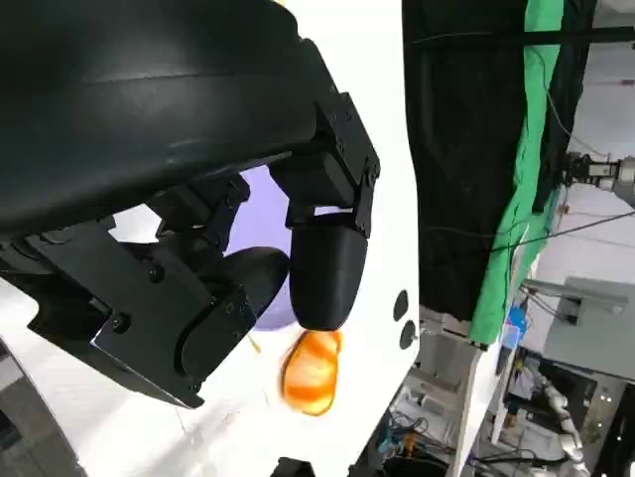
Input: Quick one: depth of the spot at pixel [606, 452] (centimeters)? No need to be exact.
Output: 426 cm
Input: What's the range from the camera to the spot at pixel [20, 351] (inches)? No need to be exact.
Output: 8 in
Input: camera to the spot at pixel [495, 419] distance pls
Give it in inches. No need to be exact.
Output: 96 in
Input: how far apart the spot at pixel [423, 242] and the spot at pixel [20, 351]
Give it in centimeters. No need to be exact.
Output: 91 cm
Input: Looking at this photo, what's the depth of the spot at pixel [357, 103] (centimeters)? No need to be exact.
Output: 46 cm
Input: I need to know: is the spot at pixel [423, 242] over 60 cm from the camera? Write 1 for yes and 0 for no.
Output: 1
